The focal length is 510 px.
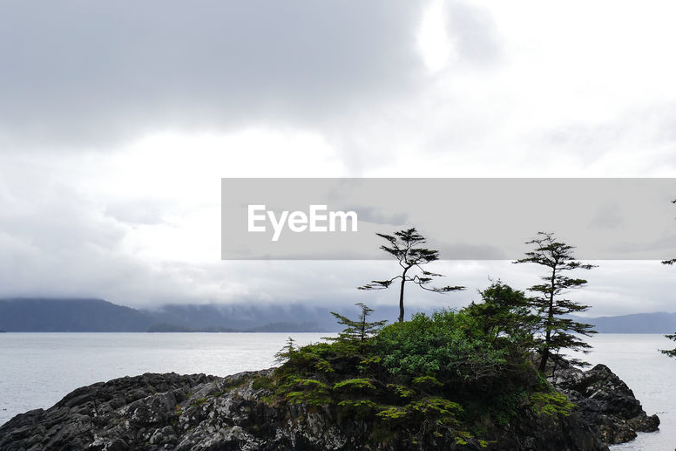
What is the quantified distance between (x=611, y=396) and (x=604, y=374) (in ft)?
13.2

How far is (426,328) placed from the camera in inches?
1039

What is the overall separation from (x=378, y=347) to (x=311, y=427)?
5.00 metres

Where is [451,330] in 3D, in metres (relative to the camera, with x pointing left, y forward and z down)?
(-6.09, 26.51, 5.51)

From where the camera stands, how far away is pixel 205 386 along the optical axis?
1129 inches

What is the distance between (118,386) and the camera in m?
31.9

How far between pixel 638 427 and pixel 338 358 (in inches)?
1242

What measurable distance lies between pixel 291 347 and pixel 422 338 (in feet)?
22.9

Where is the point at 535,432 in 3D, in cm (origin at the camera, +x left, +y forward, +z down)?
(-1048, 2617, 1089)

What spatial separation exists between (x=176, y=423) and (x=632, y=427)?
36.6 m

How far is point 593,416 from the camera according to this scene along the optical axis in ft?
126

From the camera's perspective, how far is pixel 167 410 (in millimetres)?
26965

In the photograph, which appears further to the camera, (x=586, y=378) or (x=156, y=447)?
(x=586, y=378)

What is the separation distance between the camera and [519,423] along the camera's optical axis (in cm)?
2599

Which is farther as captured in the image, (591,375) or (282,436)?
(591,375)

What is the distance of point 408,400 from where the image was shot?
81.0ft

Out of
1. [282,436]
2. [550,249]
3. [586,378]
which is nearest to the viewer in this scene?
[282,436]

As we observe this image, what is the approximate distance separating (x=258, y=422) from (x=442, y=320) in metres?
10.7

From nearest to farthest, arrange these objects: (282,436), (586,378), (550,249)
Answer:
(282,436), (550,249), (586,378)

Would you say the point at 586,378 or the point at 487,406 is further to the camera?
the point at 586,378

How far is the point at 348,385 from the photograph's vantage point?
83.1ft

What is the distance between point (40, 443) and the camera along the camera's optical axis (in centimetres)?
2599

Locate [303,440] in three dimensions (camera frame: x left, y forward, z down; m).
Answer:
(1.47, 24.35, 10.02)
